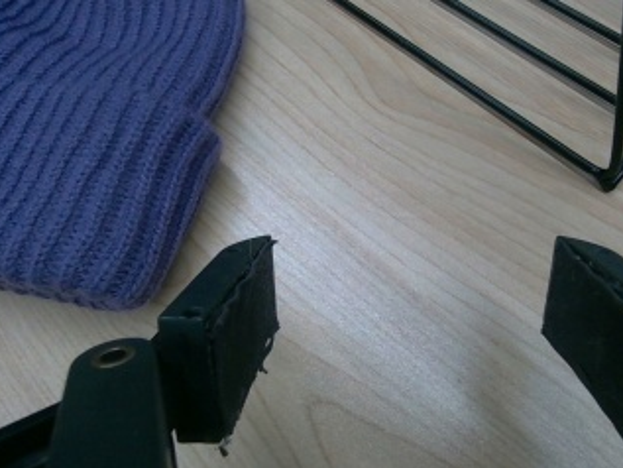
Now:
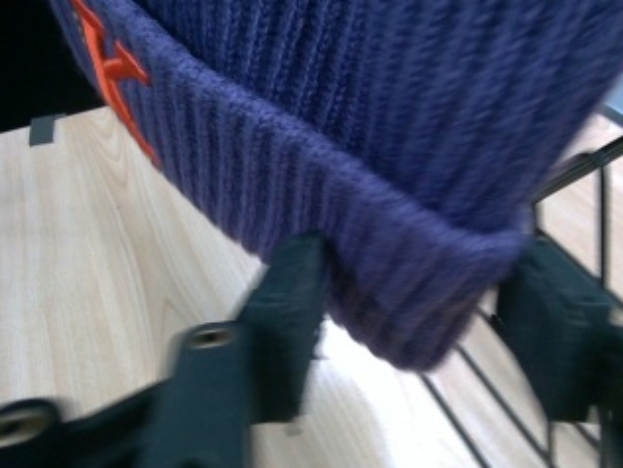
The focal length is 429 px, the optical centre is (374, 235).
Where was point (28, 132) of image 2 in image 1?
out of view
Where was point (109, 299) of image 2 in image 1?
out of view
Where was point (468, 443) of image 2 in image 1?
[461, 85]
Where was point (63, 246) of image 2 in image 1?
out of view
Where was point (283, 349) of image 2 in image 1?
on the gripper
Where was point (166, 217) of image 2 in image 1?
out of view
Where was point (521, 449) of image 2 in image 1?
[537, 77]
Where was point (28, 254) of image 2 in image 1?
out of view
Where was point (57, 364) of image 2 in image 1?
out of view
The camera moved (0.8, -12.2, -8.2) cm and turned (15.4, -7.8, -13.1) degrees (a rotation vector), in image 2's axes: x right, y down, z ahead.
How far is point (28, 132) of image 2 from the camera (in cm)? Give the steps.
Same point in image 1: out of view, so can't triangulate
Depth by eye ≈ 42.4 cm
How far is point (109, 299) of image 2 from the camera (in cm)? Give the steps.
Same point in image 1: out of view, so can't triangulate
Depth by eye ≈ 30.2 cm
